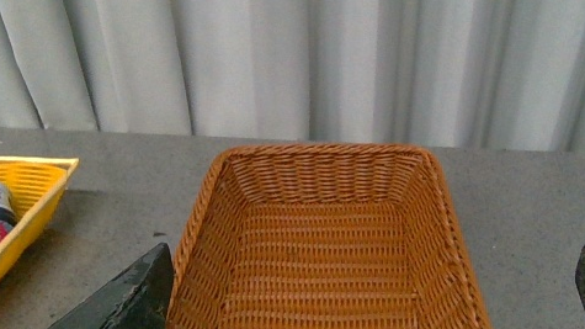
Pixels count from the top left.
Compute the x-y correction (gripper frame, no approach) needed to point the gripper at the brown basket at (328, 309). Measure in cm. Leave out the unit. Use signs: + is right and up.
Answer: -0.6, -26.4
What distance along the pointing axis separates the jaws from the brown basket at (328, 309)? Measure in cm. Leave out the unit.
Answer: 21.9
